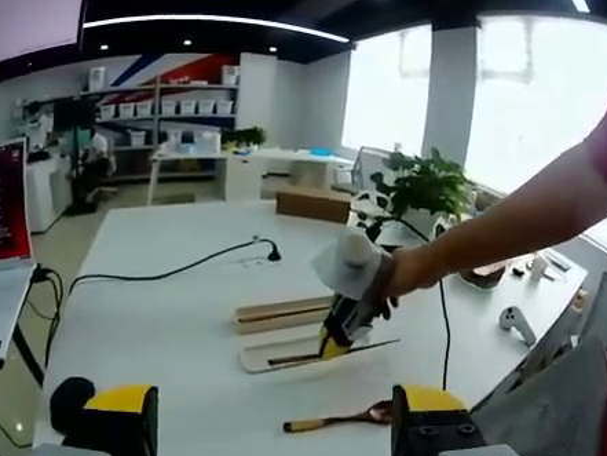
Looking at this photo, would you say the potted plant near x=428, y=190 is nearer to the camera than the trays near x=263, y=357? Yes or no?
no
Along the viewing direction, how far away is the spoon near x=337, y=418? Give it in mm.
About 333 millimetres.
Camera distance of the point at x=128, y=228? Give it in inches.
Roughly 34.7 inches from the viewpoint.
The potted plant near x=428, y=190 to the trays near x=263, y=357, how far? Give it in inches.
That's roughly 35.5 inches.
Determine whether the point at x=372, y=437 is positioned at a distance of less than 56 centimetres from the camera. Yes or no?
yes
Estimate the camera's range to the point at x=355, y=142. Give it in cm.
Roughly 451.8 centimetres from the viewpoint.
